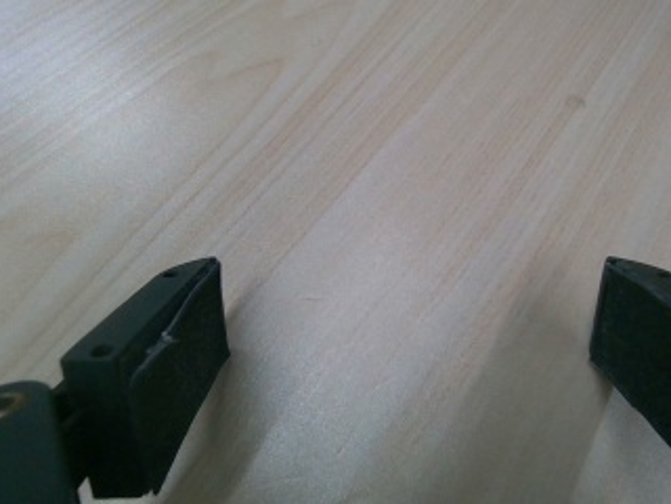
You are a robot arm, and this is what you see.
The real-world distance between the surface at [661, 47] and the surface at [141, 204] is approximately 17.3 cm.
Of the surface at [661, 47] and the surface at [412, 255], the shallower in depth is the surface at [412, 255].
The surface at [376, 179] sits 12.7 cm from the camera.
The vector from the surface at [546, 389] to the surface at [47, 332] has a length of 11.7 cm.
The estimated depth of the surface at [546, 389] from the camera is 9.9 cm.
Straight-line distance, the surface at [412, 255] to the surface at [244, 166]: 5.4 cm.
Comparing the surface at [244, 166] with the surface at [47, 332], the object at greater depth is the surface at [244, 166].
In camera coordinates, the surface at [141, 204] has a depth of 12.8 cm.
